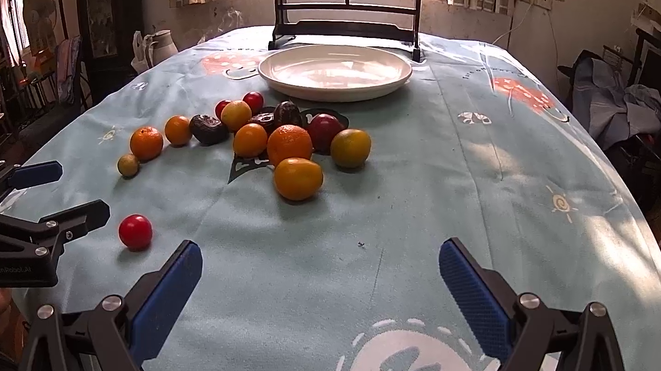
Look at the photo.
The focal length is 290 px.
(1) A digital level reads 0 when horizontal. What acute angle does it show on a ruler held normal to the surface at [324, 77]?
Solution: 87 deg
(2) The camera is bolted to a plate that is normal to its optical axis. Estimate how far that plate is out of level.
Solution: 49 deg
